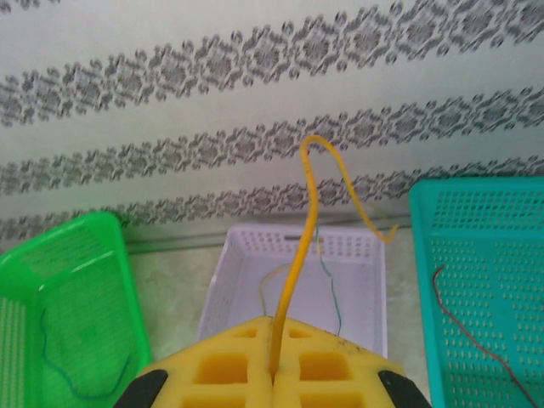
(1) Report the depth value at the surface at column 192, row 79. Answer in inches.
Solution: roughly 16.8 in
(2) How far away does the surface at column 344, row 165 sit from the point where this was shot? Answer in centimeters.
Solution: roughly 54.3 cm
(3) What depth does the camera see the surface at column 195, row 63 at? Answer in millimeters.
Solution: roughly 410 mm
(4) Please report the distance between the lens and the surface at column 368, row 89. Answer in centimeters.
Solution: roughly 43.7 cm
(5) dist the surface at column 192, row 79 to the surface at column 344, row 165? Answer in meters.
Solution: roughly 0.266 m
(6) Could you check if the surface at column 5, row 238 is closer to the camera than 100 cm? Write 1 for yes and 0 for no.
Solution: 1
